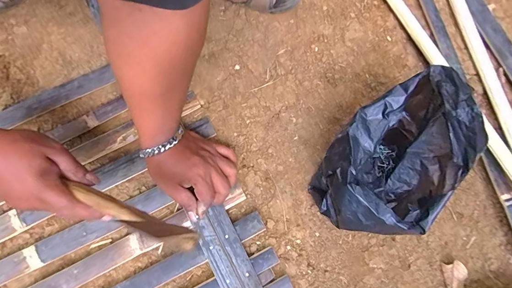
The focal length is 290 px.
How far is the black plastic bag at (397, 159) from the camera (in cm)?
39.7
